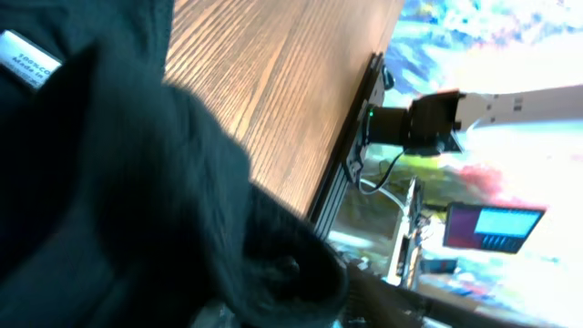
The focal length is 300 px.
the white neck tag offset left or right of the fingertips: left by 11.2 centimeters
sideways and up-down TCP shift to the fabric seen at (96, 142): left by 7.9 centimeters; up by 2.8 centimeters
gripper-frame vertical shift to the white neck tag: up by 5.7 centimeters
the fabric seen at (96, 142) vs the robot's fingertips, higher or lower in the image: higher
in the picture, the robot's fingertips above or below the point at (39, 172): below
